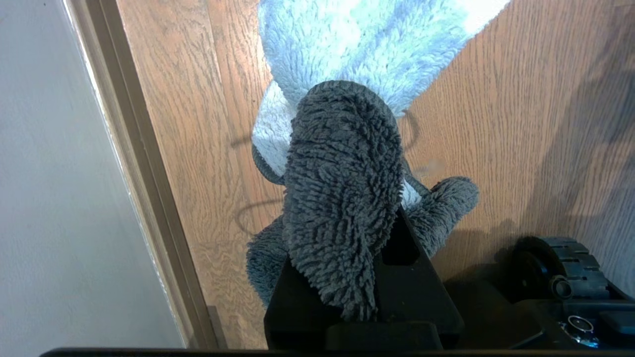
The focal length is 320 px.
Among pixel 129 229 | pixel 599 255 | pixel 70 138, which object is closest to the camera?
pixel 70 138

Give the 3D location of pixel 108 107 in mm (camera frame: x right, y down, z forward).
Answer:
(-275, -100, 420)

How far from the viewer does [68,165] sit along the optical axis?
1.214 ft

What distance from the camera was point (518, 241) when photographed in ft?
1.853

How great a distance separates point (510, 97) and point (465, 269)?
30.9cm

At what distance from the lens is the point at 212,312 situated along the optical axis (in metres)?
0.653

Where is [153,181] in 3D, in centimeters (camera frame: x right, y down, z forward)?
(-25.4, -0.4, 49.6)

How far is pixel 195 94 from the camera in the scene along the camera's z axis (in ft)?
1.580

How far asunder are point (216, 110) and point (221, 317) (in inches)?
16.61

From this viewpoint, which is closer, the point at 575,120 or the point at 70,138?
the point at 70,138

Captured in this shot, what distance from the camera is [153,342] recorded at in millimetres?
500

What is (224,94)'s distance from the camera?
1.579ft

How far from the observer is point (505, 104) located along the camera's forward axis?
474mm

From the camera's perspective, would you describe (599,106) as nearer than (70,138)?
No

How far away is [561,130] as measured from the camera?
19.10 inches

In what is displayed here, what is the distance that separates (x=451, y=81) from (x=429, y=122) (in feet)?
0.213

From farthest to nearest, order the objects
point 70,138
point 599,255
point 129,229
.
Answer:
point 599,255, point 129,229, point 70,138

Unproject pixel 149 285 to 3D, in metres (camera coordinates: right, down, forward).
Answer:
(-0.264, 0.159, 0.500)

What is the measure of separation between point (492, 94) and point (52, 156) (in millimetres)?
566

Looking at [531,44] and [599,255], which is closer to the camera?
[531,44]

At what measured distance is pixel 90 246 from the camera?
0.395 metres

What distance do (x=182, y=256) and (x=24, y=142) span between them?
0.302 m

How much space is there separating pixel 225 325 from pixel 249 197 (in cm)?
30.5
